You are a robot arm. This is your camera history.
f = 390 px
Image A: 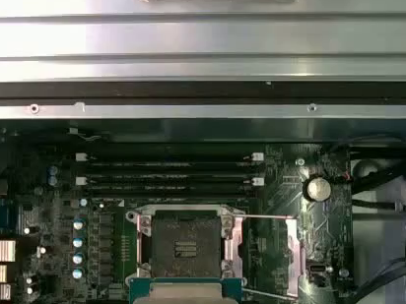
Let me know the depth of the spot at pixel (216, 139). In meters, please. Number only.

0.337

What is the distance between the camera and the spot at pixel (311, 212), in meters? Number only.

0.344

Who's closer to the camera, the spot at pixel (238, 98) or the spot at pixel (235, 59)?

spot at pixel (238, 98)

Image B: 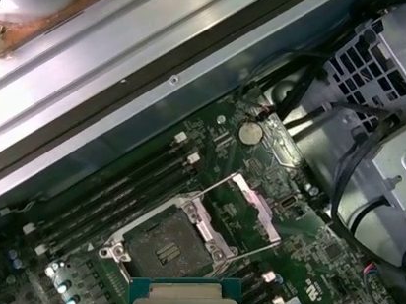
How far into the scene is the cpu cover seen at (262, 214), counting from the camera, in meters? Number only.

0.287

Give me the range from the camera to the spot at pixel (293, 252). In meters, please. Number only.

0.339

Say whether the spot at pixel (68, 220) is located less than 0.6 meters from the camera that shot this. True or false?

True.

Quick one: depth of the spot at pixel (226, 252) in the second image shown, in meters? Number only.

0.322

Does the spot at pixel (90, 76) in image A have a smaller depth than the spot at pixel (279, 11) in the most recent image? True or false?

False.

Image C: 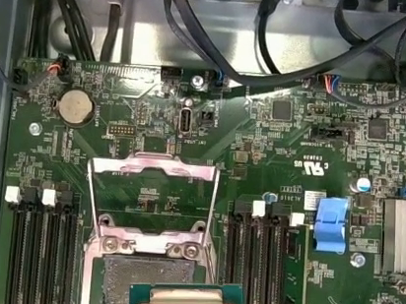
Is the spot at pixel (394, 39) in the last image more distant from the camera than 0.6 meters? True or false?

False.

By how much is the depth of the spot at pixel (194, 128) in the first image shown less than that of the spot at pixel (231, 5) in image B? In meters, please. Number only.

0.091

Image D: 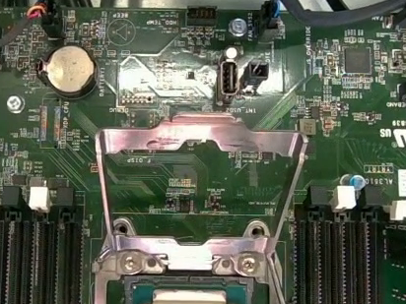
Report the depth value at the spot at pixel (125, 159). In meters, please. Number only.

0.161

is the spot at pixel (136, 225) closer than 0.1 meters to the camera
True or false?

False.

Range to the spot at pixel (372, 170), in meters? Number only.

0.172

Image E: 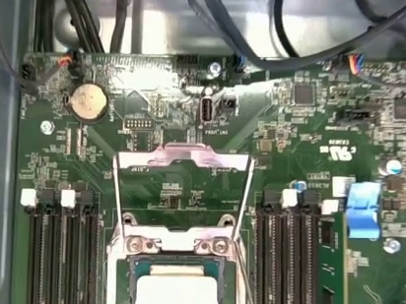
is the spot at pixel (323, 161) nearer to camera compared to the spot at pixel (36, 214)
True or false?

False.

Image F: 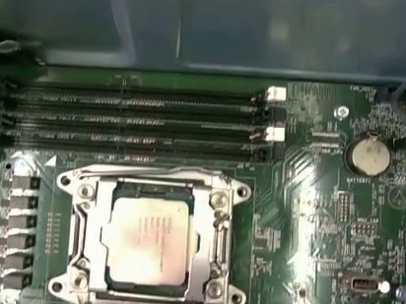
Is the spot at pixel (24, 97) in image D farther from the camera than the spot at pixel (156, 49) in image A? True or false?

False.

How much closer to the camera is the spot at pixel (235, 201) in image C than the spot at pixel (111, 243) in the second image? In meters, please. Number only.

0.110

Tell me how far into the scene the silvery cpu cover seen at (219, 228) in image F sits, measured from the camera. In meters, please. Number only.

0.201

